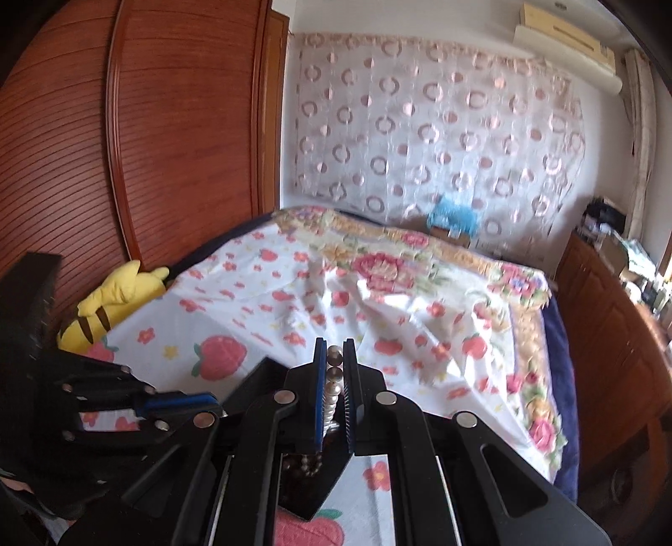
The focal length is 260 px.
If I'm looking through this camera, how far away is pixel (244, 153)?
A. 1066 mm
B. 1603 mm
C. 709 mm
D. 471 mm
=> A
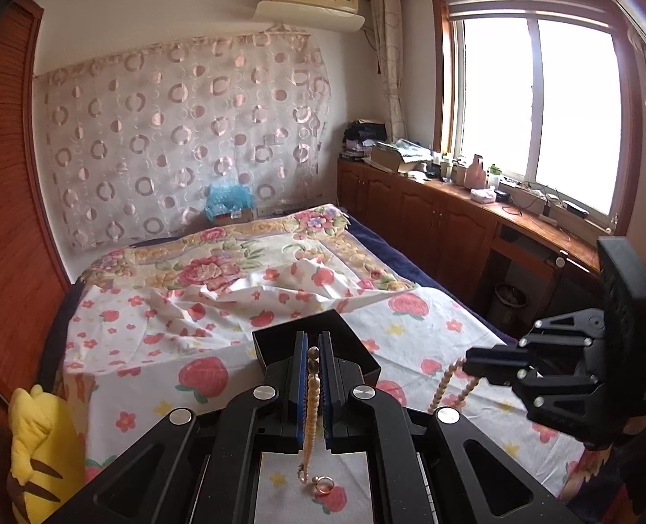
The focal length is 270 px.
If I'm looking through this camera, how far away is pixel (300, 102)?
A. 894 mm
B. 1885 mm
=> B
